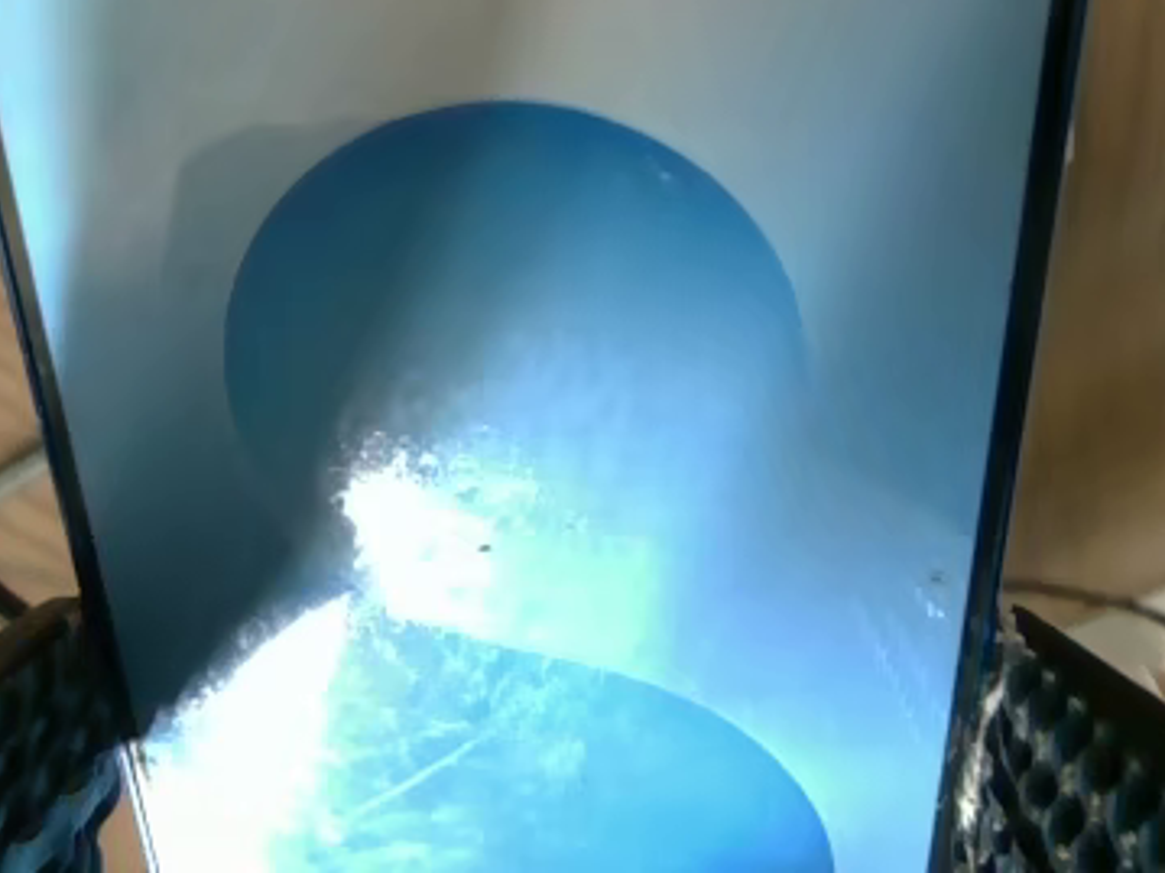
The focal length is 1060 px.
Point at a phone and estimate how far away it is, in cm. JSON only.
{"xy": [517, 24], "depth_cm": 6.8}
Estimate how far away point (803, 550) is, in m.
0.082
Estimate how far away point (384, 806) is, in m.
0.093
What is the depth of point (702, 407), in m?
0.078
